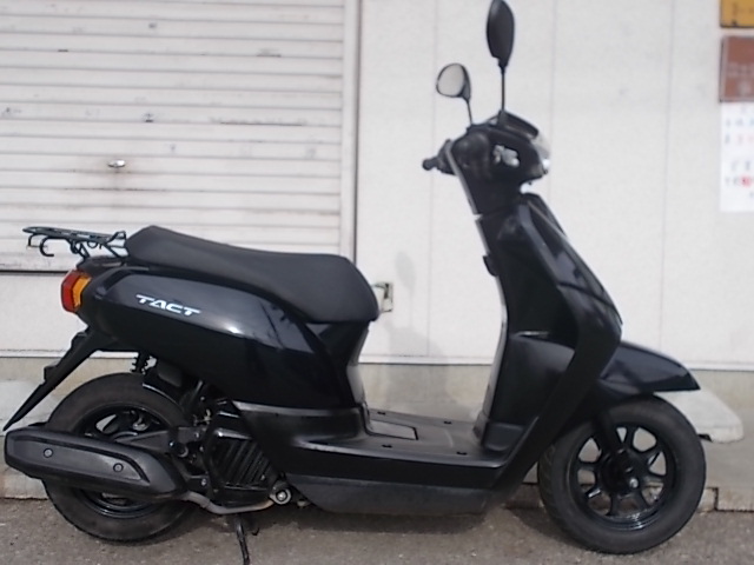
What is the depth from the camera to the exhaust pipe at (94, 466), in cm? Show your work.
Edge pixels: (4, 445), (185, 484)
Physical size across the line of sight ~ 41.1 cm
Size in the image = sqrt((185 - 4)**2 + (484 - 445)**2) = 185 px
Focal length ~ 850 px
Depth = focal length * physical size / size in the image = 850 * 41.1 / 185 = 188.8 cm
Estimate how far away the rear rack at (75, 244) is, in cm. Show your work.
Edge pixels: (22, 230), (127, 236)
Physical size across the line of sight ~ 24.2 cm
Size in the image = sqrt((127 - 22)**2 + (236 - 230)**2) = 105 px
Depth = focal length * physical size / size in the image = 850 * 24.2 / 105 = 195.9 cm
